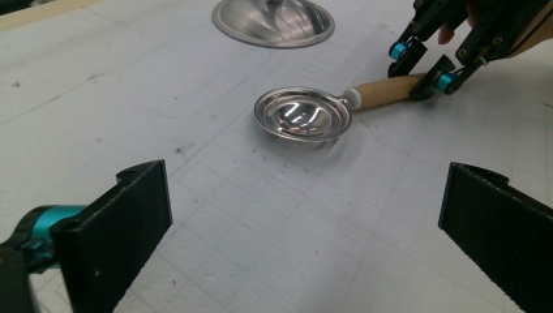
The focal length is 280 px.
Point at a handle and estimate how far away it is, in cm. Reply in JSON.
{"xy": [374, 94], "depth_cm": 23.8}
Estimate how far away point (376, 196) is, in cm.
18.6
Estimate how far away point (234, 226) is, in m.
0.162
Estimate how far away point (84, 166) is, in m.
0.179
